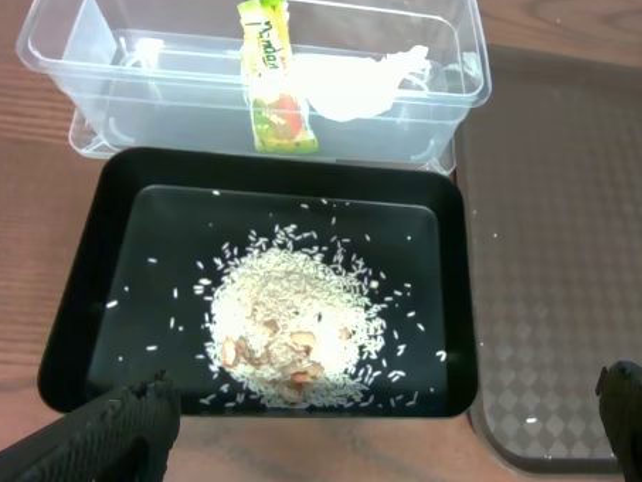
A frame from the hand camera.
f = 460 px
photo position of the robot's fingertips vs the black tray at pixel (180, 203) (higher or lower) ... lower
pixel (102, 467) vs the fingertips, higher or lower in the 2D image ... lower
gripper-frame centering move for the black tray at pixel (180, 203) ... left 16.3 cm; down 7.2 cm
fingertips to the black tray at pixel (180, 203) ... 32.1 cm
